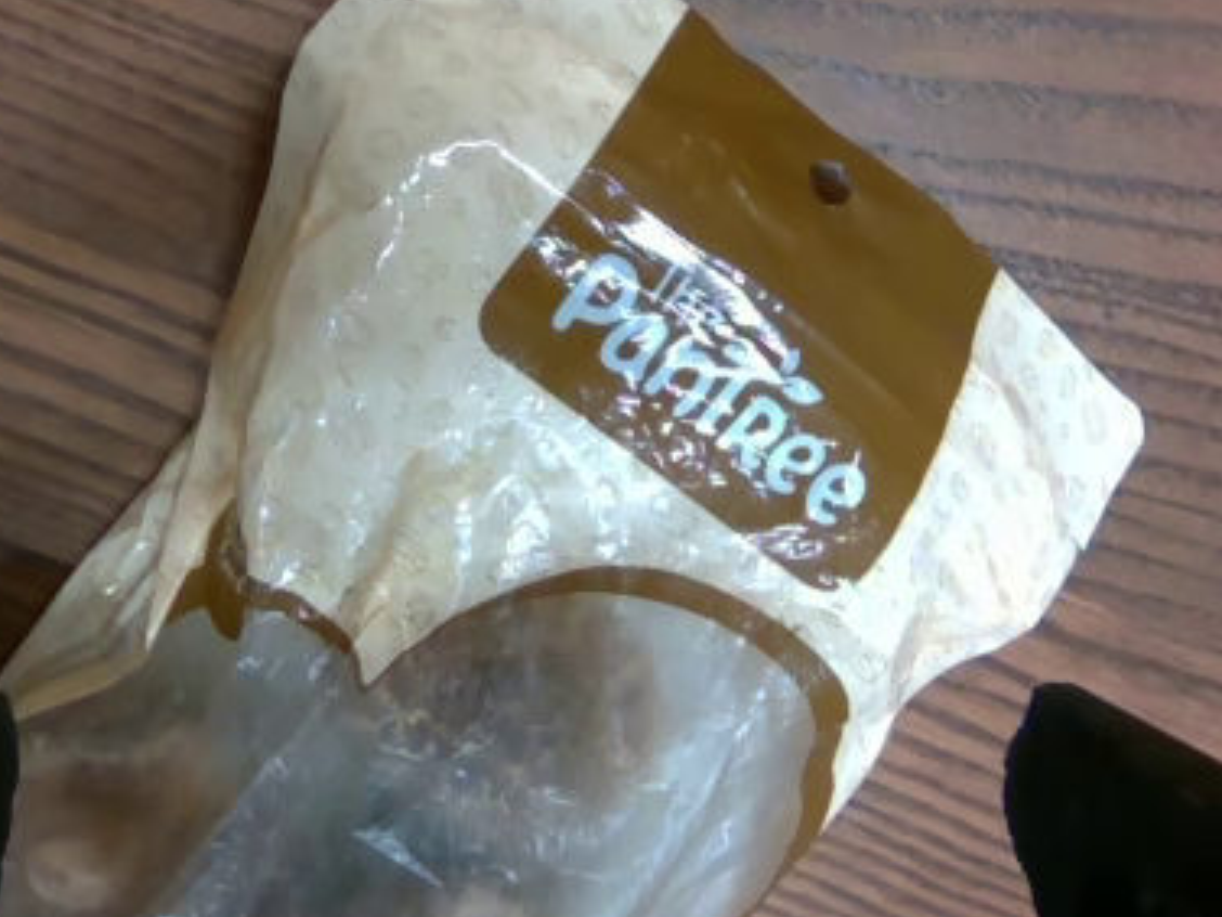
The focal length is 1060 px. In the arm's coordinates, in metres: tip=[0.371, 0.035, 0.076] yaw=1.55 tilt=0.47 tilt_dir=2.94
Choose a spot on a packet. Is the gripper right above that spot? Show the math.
Packet: at (651, 456)
Spot straight below the gripper: (460, 598)
Error right in the image ≈ 0.028 m
Error up in the image ≈ 0.021 m
Image right, in the arm's axes = (cos(yaw), sin(yaw)) = (cos(1.55), sin(1.55)) = (0.021, 1.000)
Image up, in the arm's axes = (-sin(yaw), cos(yaw)) = (-1.000, 0.021)
Move = error right × image right + error up × image up = 0.028 × (0.021, 1.000) + 0.021 × (-1.000, 0.021) = (-0.020, 0.028) m
New position = tip + move = (0.371, 0.035) + (-0.020, 0.028) = (0.351, 0.063) m
Length of the move = √((-0.020)² + 0.028²) = 0.034 m
Lined up (within 0.02 m)? 0.034 ≥ 0.02, so no
